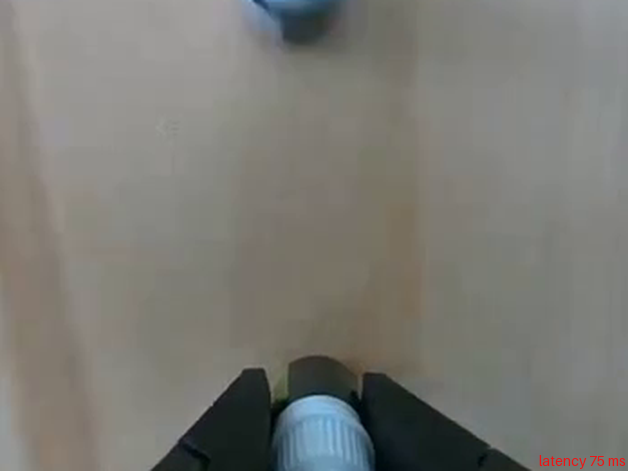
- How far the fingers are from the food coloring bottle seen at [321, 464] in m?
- Looks like 0.029 m.
